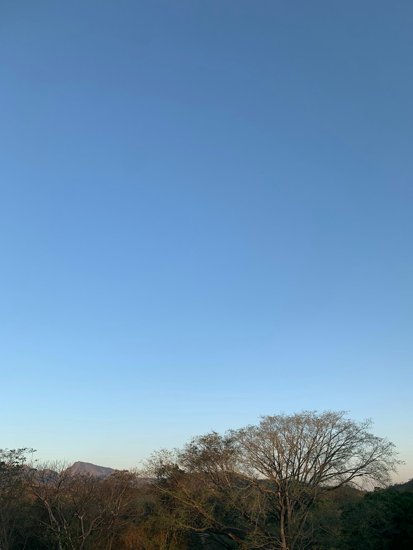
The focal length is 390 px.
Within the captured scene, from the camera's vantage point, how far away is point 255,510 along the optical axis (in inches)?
1131

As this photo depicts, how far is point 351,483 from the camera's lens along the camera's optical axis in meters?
30.2

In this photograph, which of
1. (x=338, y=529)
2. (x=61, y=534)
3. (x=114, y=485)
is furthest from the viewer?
(x=114, y=485)

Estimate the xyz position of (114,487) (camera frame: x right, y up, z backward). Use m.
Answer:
(-8.33, -19.24, -35.56)

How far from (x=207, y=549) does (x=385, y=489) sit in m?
18.8

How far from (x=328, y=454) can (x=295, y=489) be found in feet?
12.1

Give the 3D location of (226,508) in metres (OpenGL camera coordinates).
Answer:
(1.54, -18.01, -30.19)

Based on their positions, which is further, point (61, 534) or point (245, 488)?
point (245, 488)

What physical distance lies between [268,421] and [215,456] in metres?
6.00

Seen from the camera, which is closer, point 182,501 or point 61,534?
point 61,534

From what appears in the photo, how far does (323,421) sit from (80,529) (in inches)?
754

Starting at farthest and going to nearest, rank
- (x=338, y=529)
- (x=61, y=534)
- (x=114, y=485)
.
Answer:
(x=114, y=485) > (x=338, y=529) > (x=61, y=534)

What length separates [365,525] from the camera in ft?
92.7

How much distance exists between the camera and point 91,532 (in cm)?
2694

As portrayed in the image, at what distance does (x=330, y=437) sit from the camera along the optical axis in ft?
99.6

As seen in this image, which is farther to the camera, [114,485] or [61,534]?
[114,485]

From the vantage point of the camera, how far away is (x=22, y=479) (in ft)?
90.0

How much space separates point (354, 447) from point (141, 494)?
71.0 ft

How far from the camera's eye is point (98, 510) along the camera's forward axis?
31438 millimetres

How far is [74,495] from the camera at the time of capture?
28.5m

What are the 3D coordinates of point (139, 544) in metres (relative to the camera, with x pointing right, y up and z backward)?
(-5.48, -22.14, -32.22)

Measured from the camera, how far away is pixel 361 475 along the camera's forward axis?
29734 millimetres

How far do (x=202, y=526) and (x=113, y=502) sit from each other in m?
7.77
